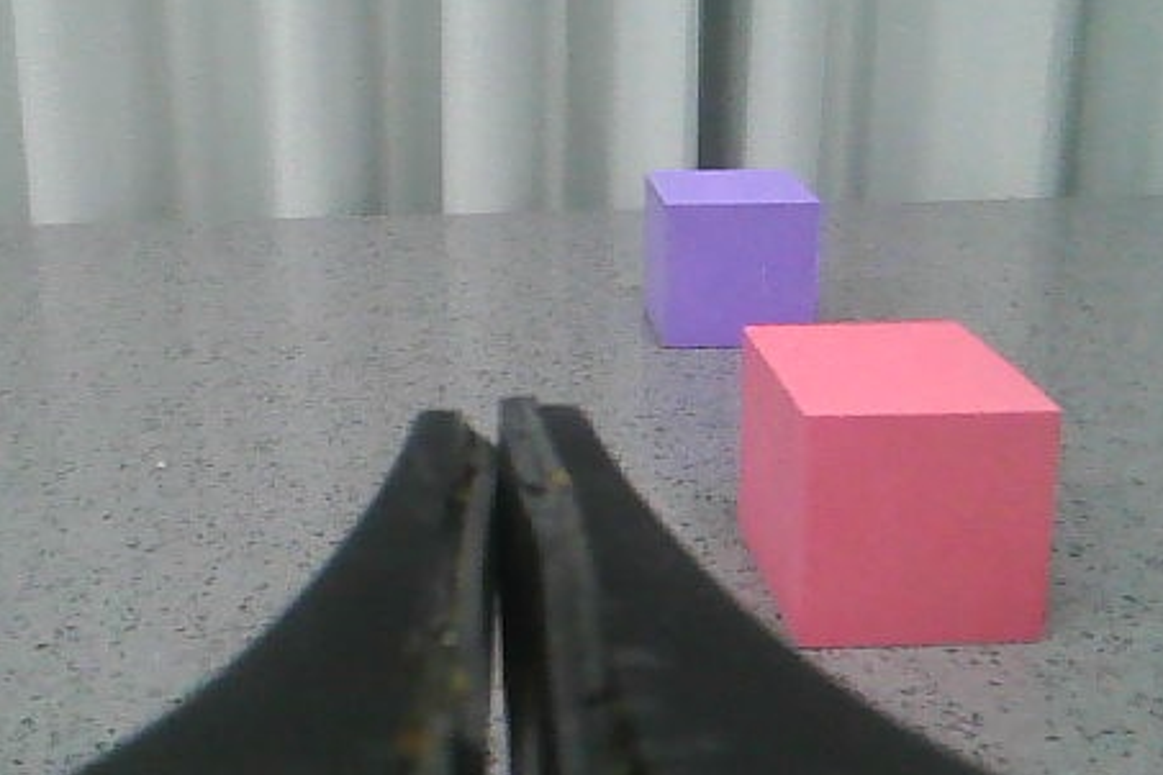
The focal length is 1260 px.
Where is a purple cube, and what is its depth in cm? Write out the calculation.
Position in the image: (732, 237)
Endpoints: (732, 170), (732, 345)
Span in pixels = 345 - 170 = 175 px
Physical span ~ 7.4 cm
Depth = focal length * physical span / span in pixels = 1260 * 7.4 / 175 = 53.3 cm
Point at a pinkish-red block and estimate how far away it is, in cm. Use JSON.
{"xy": [897, 442], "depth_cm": 29.1}
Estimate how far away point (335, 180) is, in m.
0.72
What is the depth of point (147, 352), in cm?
50.8
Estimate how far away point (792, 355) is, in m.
0.33
